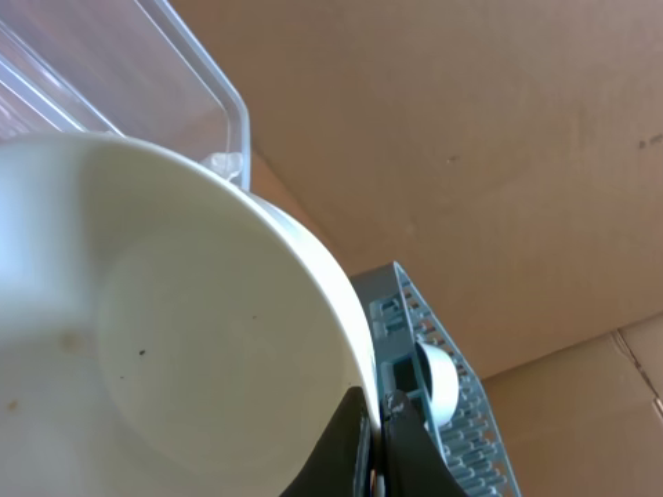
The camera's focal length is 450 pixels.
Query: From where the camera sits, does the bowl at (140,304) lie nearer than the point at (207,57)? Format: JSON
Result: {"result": true}
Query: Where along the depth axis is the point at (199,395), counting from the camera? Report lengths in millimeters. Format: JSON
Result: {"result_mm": 143}
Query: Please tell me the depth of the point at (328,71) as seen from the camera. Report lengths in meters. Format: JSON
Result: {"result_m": 0.581}
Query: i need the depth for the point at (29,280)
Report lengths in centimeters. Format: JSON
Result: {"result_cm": 13.5}
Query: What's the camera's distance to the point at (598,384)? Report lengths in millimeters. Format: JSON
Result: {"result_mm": 1094}
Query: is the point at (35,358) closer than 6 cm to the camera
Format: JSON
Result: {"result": false}
